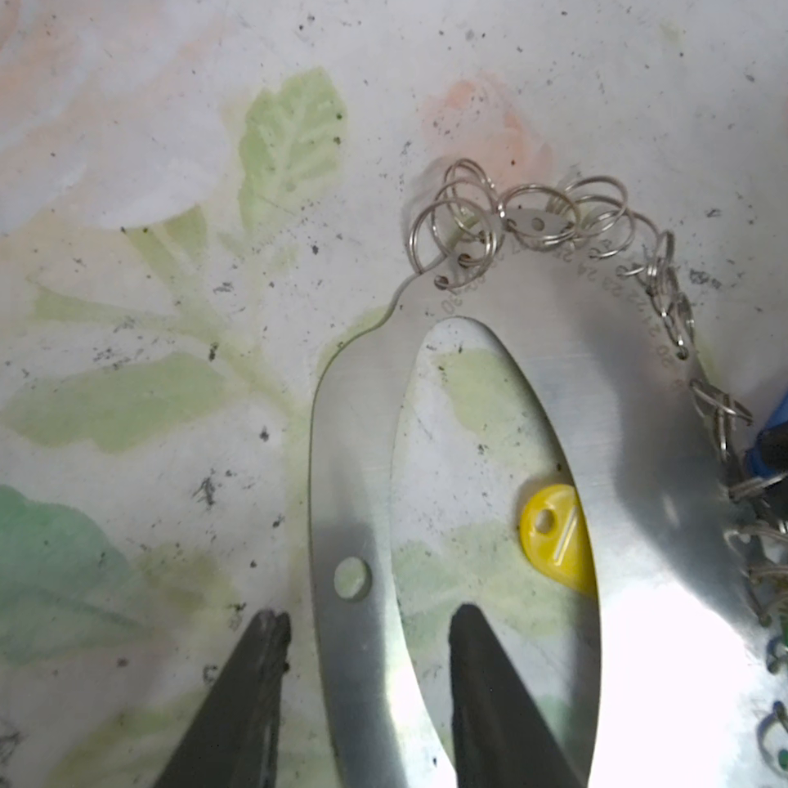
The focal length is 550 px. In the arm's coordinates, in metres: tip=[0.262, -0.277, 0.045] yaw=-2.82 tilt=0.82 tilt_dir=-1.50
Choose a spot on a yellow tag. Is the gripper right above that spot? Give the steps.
Yellow tag: pixel (556, 535)
Going straight down, the gripper lands at: (325, 617)
Gap right in the image ≈ 0.061 m
Gap up in the image ≈ 0.016 m
Image right, in the arm's axes = (cos(yaw), sin(yaw)) = (cos(-2.82), sin(-2.82)) = (-0.949, -0.316)
Image up, in the arm's axes = (-sin(yaw), cos(yaw)) = (0.316, -0.949)
Move = gap right * image right + gap up * image up = 0.061 * (-0.949, -0.316) + 0.016 * (0.316, -0.949) = (-0.053, -0.034) m
Target = tip + move = (0.262, -0.277) + (-0.053, -0.034) = (0.209, -0.311) m
Distance to move = sqrt((-0.053)^2 + (-0.034)^2) = 0.063 m
Lined up (within 0.02 m)? 0.063 >= 0.02, so no
